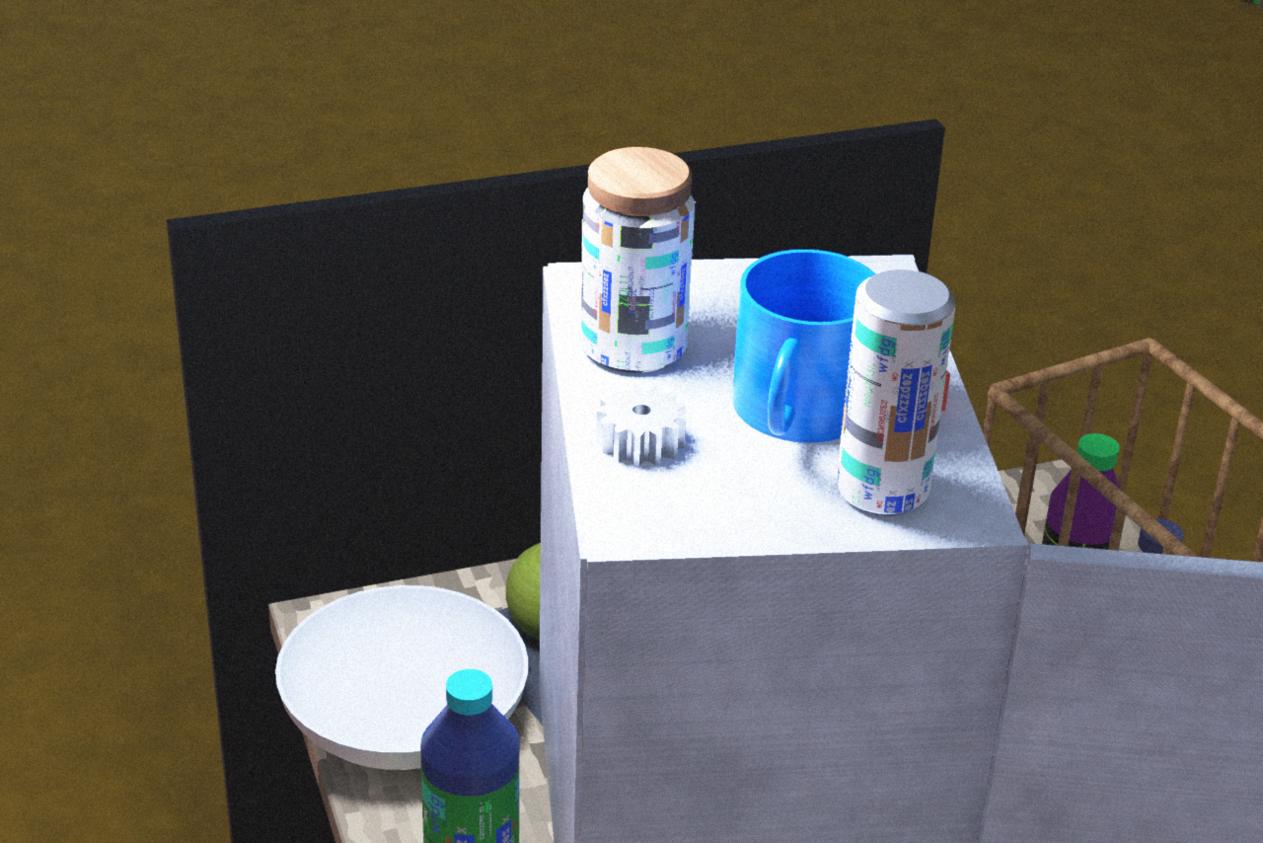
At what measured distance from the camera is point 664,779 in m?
1.281

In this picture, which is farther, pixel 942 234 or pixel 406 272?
pixel 942 234

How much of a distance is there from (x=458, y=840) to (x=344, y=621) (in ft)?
0.883

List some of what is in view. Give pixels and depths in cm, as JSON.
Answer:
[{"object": "bottle", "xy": [470, 767], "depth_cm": 140.2}, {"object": "gear", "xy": [640, 424], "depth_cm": 125.2}]

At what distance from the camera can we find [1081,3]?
16.089ft

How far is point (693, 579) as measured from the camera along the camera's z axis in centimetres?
119.6

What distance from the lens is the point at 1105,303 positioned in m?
3.844

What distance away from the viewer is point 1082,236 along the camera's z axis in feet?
13.246

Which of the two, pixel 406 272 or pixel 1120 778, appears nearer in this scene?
pixel 1120 778

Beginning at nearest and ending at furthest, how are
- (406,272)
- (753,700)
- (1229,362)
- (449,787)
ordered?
1. (753,700)
2. (449,787)
3. (406,272)
4. (1229,362)

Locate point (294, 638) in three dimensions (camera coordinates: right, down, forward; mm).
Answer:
(-249, 160, 1612)

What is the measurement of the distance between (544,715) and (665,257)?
0.443 meters

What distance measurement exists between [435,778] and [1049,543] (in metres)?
0.531

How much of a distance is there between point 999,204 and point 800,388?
295.6 centimetres

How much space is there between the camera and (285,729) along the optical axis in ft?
7.487

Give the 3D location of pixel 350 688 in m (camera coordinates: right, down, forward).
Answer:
(-0.211, 0.200, 1.633)

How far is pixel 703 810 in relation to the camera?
51.13 inches

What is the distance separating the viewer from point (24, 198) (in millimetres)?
4027
